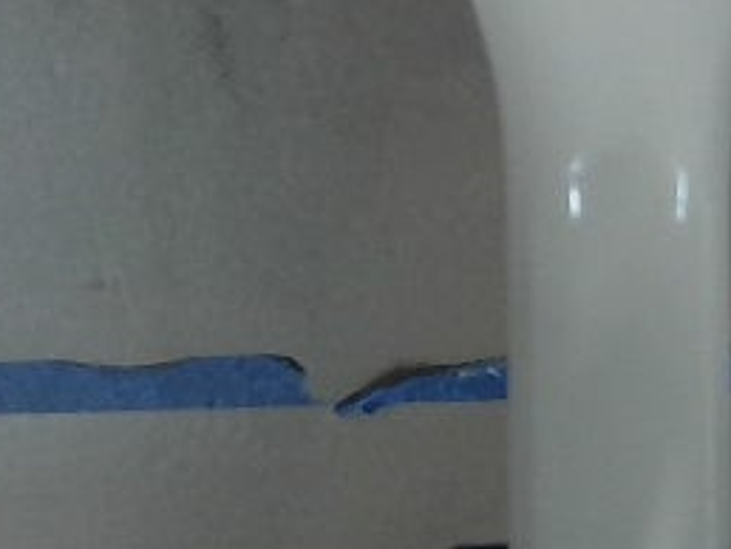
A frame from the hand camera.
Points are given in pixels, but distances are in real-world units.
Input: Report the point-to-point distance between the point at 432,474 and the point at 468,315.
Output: About 32 mm
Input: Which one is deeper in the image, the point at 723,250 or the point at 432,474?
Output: The point at 432,474
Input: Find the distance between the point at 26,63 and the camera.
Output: About 201 mm
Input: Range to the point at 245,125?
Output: About 203 mm
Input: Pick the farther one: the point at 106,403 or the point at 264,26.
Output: The point at 106,403
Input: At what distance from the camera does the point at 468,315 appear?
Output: About 216 mm
